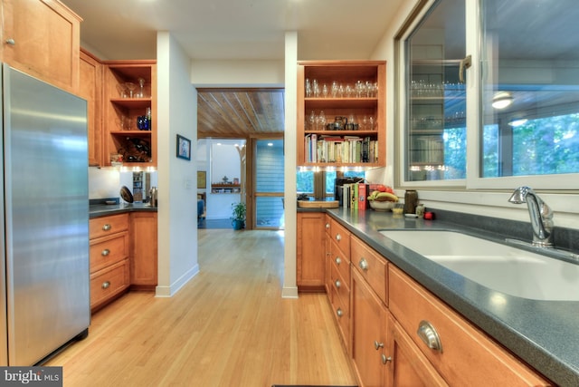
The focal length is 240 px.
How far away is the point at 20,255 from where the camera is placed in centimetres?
125

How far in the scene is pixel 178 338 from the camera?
174cm

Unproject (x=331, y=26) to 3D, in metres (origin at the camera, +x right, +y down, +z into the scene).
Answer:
(0.41, -1.64, 2.37)

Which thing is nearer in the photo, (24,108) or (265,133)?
(24,108)

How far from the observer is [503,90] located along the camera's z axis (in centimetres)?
127

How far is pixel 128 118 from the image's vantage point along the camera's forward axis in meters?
2.82

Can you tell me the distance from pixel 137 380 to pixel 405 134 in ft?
8.72

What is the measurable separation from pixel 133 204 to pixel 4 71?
1.77 metres

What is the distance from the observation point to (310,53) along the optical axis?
9.40ft

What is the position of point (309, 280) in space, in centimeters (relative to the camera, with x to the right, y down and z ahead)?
(21, 89, 246)

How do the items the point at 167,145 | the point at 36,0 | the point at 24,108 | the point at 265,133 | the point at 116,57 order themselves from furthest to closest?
the point at 265,133, the point at 116,57, the point at 167,145, the point at 36,0, the point at 24,108

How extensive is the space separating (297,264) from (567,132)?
2052 millimetres

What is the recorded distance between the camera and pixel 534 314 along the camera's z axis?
0.41 m

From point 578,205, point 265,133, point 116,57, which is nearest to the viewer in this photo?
point 578,205

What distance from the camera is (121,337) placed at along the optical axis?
1741 mm

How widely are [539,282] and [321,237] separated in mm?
1722

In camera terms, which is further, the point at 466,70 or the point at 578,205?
the point at 466,70

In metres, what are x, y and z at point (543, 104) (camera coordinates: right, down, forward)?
(1.11, -0.39, 1.05)

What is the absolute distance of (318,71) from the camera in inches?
101

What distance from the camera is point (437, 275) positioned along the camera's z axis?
0.58 m

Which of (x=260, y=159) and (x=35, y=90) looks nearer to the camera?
(x=35, y=90)

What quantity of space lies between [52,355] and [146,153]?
1917 mm

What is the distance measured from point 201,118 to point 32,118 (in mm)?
3866
